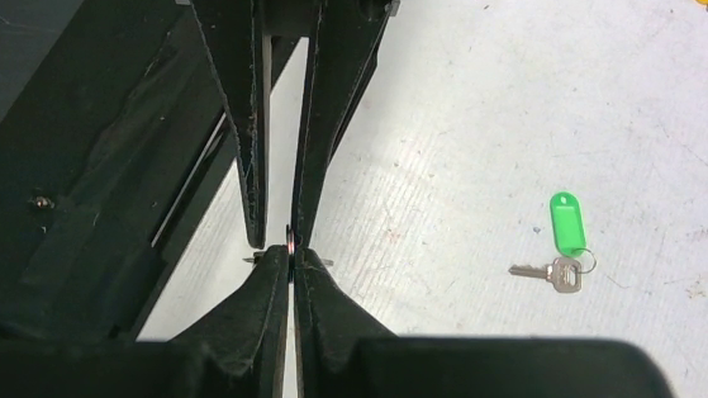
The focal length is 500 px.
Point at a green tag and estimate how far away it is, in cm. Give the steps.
Position in the image: (565, 213)
Endpoints: (563, 192), (572, 257)
Span in the image = sqrt((572 - 563)^2 + (257 - 192)^2) = 66 px
Real span: about 4.9 cm
Depth = focal length * real span / span in the image = 500 * 4.9 / 66 = 37.1 cm
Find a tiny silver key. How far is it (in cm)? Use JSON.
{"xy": [562, 271], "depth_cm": 36.0}
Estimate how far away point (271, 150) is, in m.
0.364
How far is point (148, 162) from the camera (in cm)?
35.3
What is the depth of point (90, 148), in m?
0.351
